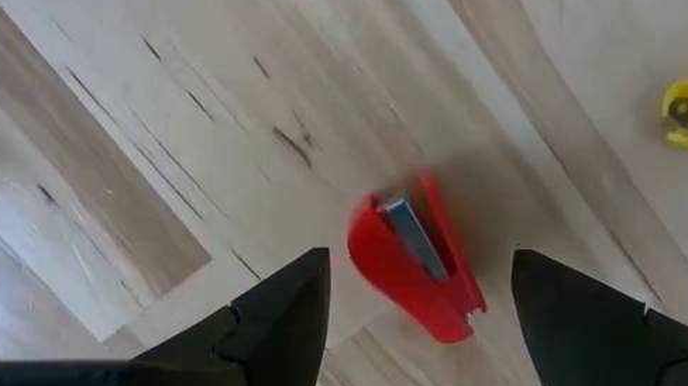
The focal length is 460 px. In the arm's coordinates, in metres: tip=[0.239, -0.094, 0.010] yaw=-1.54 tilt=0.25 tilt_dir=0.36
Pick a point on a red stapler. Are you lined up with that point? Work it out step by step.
Red stapler: at (405, 251)
Spot straight below the gripper: (430, 277)
Error right in the image ≈ -0.006 m
Error up in the image ≈ 0.006 m
Image right, in the arm's axes = (cos(yaw), sin(yaw)) = (cos(-1.54), sin(-1.54)) = (0.031, -1.000)
Image up, in the arm's axes = (-sin(yaw), cos(yaw)) = (1.000, 0.031)
Move = error right × image right + error up × image up = -0.006 × (0.031, -1.000) + 0.006 × (1.000, 0.031) = (0.006, 0.006) m
Goal = tip + move = (0.239, -0.094) + (0.006, 0.006) = (0.245, -0.088) m
Length of the move = √(0.006² + 0.006²) = 0.008 m
Lined up (within 0.02 m)? 0.008 < 0.02, so yes
